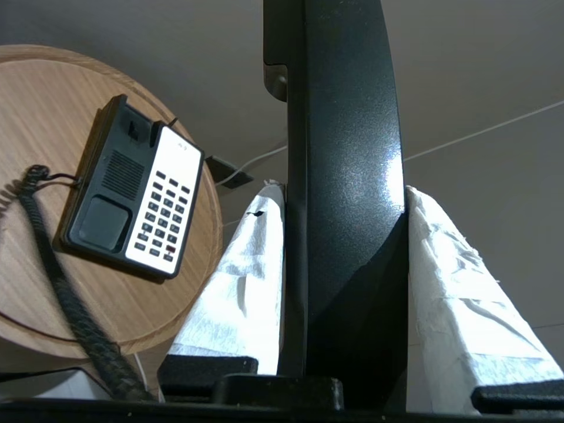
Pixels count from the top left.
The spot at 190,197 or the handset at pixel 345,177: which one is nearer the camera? Of the handset at pixel 345,177 and the spot at 190,197, the one nearer the lens is the handset at pixel 345,177.
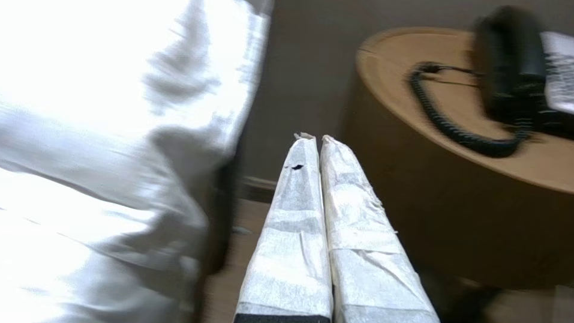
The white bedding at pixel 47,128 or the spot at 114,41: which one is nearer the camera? Of the spot at 114,41 and the white bedding at pixel 47,128, the one nearer the lens is the white bedding at pixel 47,128.
